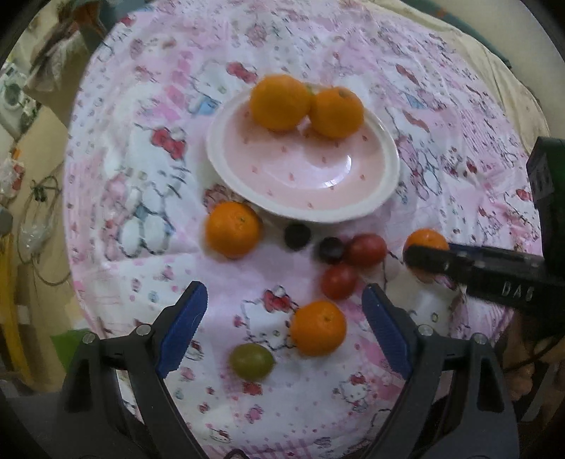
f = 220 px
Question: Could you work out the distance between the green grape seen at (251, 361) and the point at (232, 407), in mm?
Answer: about 54 mm

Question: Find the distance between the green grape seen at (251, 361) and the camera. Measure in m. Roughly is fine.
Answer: about 0.13 m

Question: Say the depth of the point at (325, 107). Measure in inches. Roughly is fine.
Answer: about 8 in

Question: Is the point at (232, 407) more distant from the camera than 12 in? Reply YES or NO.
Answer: NO

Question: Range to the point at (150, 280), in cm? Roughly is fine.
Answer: about 14 cm

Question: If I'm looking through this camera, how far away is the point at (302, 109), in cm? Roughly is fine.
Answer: about 20 cm

